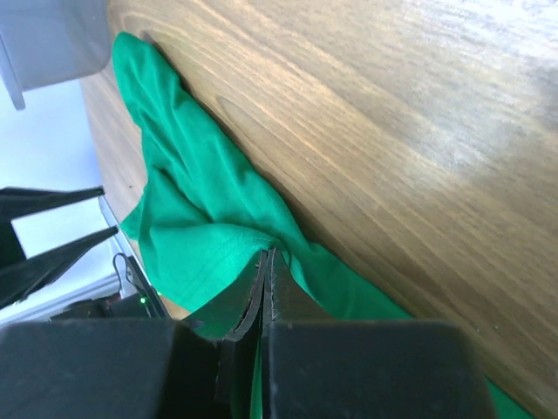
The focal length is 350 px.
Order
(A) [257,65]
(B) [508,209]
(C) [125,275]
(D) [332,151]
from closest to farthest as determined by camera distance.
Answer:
1. (B) [508,209]
2. (D) [332,151]
3. (A) [257,65]
4. (C) [125,275]

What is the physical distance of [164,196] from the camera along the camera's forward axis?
0.27m

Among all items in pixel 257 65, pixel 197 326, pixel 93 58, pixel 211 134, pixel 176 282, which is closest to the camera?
pixel 197 326

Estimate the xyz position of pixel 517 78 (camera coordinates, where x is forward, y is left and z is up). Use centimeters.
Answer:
(8.1, -5.7, 3.2)

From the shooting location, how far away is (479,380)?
3.1 centimetres

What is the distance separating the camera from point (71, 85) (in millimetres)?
568

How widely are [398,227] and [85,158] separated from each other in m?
0.70

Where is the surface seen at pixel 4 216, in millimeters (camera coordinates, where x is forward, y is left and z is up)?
(211, 171, -2)

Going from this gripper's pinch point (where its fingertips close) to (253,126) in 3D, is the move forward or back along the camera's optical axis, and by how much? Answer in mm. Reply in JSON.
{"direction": "forward", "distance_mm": 28}

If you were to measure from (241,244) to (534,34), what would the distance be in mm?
144

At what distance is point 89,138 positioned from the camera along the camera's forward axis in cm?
64.4

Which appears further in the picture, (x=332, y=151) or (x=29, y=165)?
(x=29, y=165)

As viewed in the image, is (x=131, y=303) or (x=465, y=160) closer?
(x=465, y=160)

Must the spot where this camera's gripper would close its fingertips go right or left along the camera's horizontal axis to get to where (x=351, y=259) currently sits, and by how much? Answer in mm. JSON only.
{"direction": "right", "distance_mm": 36}

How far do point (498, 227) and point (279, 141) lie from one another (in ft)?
0.33

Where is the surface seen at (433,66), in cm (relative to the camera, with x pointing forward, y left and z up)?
(9.6, -4.3, 4.1)

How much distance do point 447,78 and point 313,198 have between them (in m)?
0.08

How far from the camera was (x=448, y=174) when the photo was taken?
102 mm

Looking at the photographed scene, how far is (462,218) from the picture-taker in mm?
103

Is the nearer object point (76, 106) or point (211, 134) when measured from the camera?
point (211, 134)

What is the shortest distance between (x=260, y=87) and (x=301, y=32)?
37 millimetres

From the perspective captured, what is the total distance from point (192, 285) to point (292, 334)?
21.3 centimetres

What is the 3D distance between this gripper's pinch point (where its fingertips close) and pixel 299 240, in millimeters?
19

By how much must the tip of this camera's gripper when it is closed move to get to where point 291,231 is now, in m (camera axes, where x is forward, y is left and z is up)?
(0.013, -0.010, 0.010)

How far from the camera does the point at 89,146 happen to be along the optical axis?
25.76 inches

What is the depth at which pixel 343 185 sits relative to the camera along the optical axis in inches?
5.46

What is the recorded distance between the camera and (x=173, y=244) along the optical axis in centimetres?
24.5
